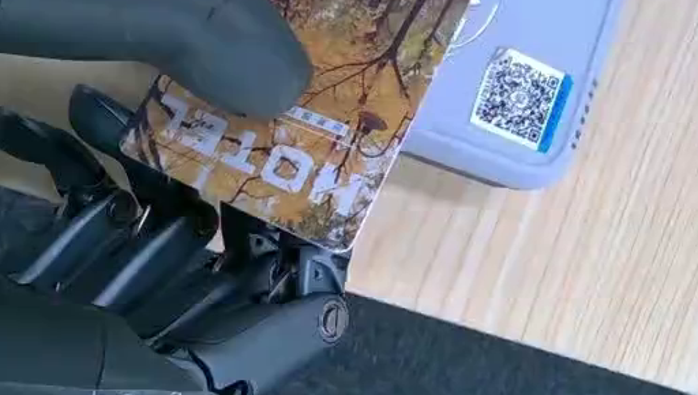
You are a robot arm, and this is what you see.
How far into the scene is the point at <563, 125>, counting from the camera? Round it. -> 17 centimeters
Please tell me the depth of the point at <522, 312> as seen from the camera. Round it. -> 21 centimeters
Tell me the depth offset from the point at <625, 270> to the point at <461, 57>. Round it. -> -6 centimeters
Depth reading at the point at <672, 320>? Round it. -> 23 centimeters
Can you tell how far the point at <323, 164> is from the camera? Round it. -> 12 centimeters
